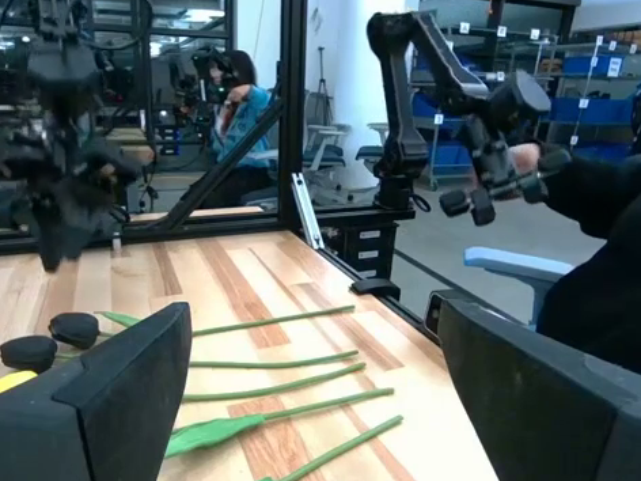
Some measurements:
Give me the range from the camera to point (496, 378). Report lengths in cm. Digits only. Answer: 8.6
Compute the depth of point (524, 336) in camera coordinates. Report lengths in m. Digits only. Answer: 0.086
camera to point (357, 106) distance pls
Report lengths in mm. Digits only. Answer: 3966
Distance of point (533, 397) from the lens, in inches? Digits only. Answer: 3.0
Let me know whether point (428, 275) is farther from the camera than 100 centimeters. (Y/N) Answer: Y
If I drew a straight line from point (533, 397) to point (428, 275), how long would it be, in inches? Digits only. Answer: 111.3
